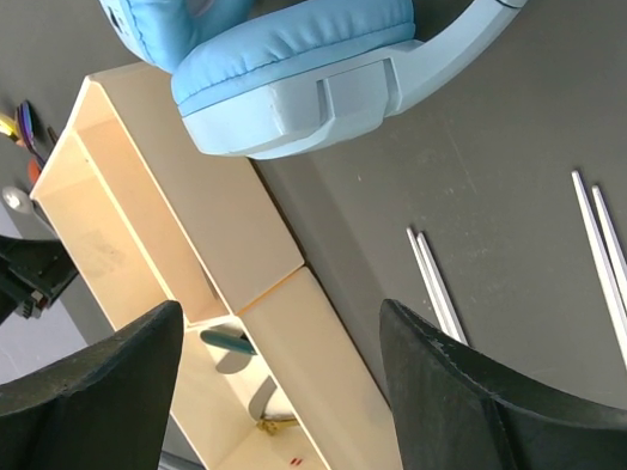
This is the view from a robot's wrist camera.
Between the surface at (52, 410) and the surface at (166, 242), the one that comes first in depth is the surface at (52, 410).
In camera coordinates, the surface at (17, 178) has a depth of 68.4 centimeters.
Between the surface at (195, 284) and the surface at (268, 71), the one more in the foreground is the surface at (268, 71).
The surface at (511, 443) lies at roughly 6.3 centimeters from the camera.
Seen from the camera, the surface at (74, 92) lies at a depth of 45.0 centimeters.
